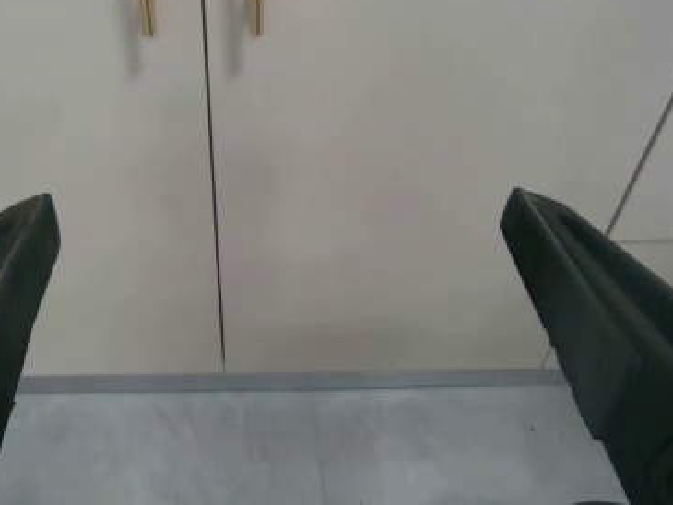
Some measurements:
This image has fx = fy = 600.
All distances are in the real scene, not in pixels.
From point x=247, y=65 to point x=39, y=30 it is 0.17 m.
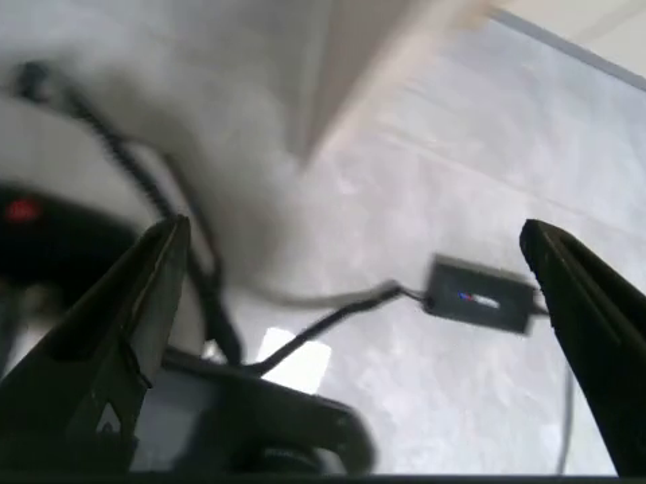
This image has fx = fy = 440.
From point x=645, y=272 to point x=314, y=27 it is 0.85 m.
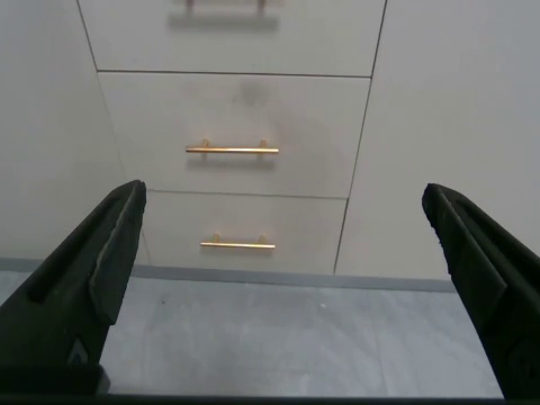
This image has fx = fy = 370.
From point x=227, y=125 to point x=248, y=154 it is 0.06 m.
